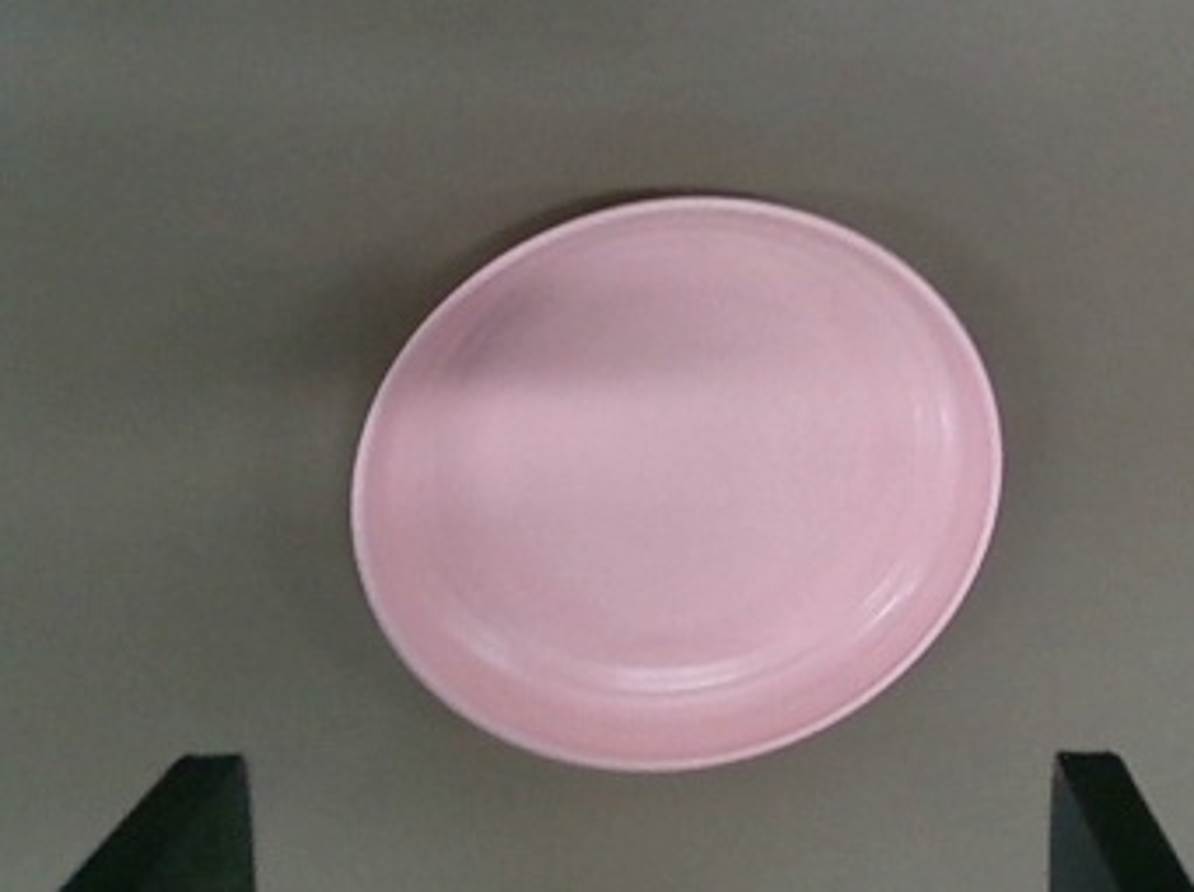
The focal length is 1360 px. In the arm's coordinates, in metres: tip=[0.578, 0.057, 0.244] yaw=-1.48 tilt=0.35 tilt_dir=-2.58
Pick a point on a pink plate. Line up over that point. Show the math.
Pink plate: at (677, 466)
Where the gripper would land: (560, 156)
Offset right in the picture ≈ 0.031 m
Offset up in the picture ≈ -0.104 m
Picture right, in the arm's axes = (cos(yaw), sin(yaw)) = (cos(-1.48), sin(-1.48)) = (0.091, -0.996)
Picture up, in the arm's axes = (-sin(yaw), cos(yaw)) = (0.996, 0.091)
Move = offset right × picture right + offset up × picture up = 0.031 × (0.091, -0.996) + (-0.104) × (0.996, 0.091) = (-0.101, -0.040) m
Goal = tip + move = (0.578, 0.057) + (-0.101, -0.040) = (0.477, 0.017) m
Distance to move = √((-0.101)² + (-0.040)²) = 0.109 m
Lined up already (within 0.02 m)? 0.109 ≥ 0.02, so no
